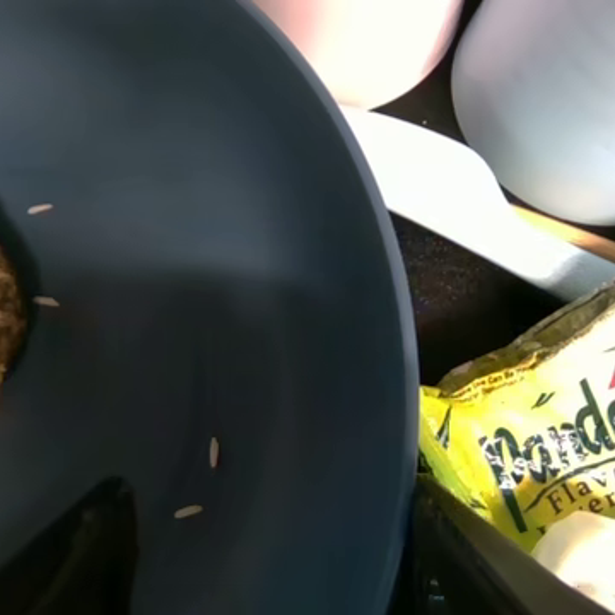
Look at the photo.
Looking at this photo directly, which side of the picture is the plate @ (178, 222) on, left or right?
Left
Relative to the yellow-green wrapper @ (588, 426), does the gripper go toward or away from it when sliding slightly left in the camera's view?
Away from
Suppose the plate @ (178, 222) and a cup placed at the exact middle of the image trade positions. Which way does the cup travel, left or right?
Left
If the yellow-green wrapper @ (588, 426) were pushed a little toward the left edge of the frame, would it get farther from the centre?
No
